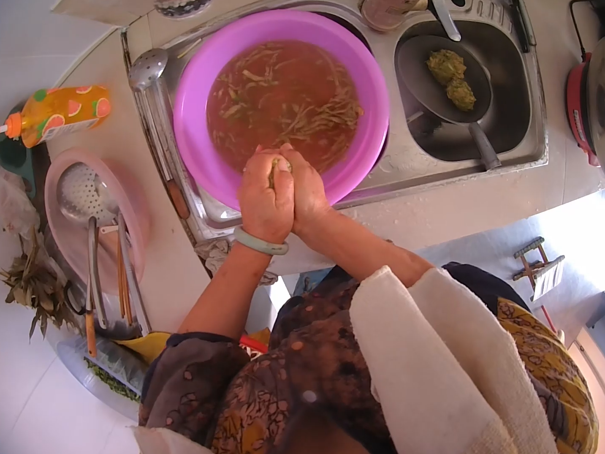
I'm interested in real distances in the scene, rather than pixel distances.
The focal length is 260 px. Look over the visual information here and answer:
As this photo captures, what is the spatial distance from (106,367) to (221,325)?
547mm

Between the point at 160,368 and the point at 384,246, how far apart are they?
301 mm

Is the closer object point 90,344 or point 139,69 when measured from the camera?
point 139,69

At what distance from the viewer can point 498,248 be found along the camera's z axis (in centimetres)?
112.8

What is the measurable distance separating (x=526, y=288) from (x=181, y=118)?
1.928m

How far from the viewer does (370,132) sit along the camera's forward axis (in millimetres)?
376

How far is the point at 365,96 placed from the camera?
369mm

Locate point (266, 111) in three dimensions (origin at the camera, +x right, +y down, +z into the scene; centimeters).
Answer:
(-6.5, -20.4, 42.5)

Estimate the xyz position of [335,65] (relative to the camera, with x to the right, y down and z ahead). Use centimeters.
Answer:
(5.6, -27.5, 37.7)

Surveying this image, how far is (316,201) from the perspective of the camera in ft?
1.060

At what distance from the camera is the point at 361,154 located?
0.394 m

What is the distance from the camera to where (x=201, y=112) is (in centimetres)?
40.3

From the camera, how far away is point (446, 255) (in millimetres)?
1185

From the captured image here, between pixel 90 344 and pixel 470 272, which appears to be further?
pixel 90 344

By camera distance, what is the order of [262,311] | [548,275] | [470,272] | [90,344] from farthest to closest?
1. [548,275]
2. [262,311]
3. [90,344]
4. [470,272]

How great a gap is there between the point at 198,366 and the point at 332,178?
34.6cm

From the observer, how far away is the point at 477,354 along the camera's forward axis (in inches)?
4.62

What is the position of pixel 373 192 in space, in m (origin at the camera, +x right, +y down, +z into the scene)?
(0.118, -0.056, 0.418)

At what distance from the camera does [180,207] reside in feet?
1.441

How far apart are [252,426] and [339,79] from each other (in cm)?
48.7

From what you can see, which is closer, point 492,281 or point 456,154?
point 492,281

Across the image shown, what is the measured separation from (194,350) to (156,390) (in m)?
0.070

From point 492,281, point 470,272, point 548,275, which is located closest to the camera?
point 492,281
